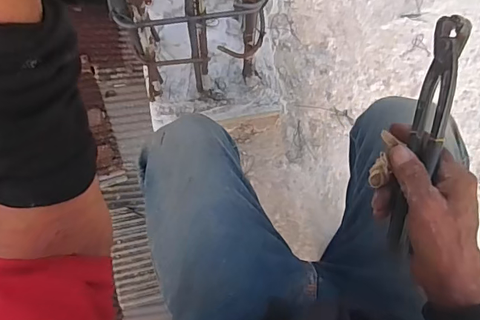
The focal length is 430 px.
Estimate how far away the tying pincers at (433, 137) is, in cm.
39.7
